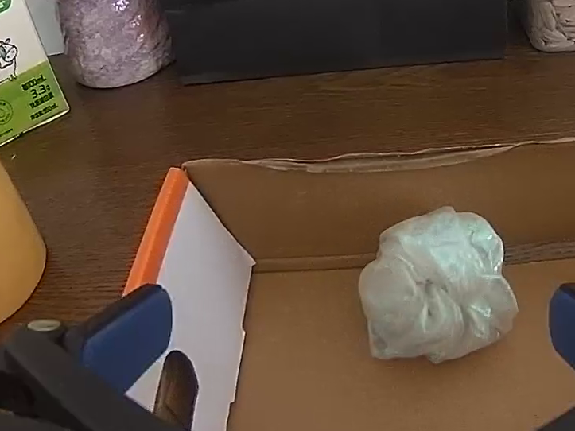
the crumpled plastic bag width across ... 6 cm
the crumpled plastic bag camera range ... 22 cm
